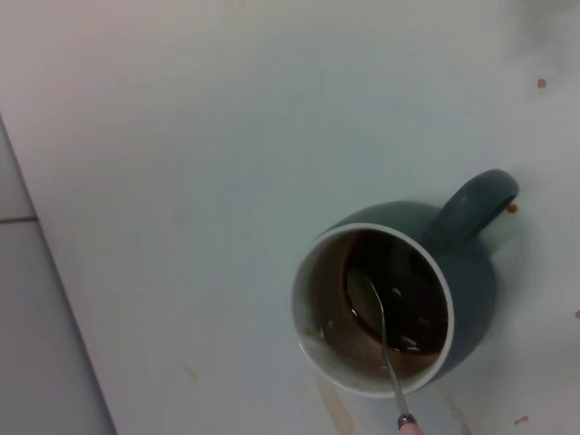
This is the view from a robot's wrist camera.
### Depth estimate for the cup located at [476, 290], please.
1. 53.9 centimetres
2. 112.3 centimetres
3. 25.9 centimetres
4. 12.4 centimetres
3.

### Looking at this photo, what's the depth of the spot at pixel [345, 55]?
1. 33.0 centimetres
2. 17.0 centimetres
1.

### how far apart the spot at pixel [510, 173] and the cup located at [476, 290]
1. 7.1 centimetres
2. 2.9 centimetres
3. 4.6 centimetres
1.

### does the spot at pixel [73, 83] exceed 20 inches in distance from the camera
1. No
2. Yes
1.

